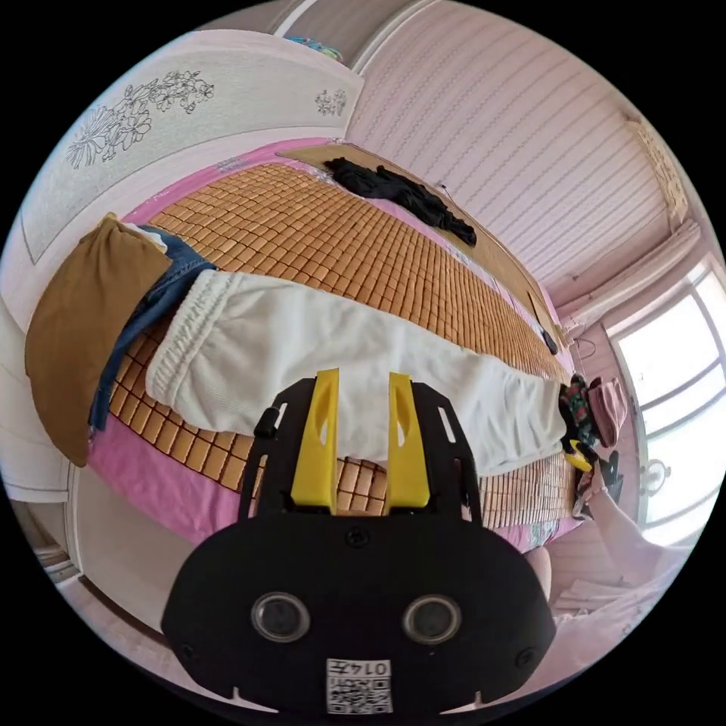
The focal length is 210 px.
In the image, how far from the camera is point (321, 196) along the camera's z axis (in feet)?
1.623

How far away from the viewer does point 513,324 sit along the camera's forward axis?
2.294 feet

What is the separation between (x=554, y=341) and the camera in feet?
3.200

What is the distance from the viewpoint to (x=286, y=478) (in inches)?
2.54

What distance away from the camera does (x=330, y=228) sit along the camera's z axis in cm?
44.2

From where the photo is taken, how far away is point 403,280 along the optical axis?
470 mm

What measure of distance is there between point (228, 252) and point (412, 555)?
448 mm

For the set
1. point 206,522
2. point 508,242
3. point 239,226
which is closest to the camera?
point 206,522

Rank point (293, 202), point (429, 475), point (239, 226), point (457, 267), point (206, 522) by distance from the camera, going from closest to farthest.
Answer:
1. point (429, 475)
2. point (206, 522)
3. point (239, 226)
4. point (293, 202)
5. point (457, 267)

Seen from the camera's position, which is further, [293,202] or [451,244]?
[451,244]

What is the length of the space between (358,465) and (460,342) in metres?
0.370

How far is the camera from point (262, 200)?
0.390 metres

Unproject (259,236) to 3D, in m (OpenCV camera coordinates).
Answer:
(-0.211, -0.269, 0.346)

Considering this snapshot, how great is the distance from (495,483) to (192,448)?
0.532 metres

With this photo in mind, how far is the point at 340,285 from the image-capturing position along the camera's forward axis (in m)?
0.380

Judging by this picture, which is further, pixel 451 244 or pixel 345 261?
pixel 451 244

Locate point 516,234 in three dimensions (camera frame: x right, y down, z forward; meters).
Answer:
(1.220, -1.100, 1.244)

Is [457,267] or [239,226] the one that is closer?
[239,226]

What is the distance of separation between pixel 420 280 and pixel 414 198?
504 millimetres

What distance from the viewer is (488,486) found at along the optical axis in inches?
13.83

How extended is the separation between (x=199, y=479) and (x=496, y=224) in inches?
81.33

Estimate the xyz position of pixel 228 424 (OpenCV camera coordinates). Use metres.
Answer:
(-0.149, 0.059, 0.199)

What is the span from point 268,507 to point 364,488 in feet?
0.775
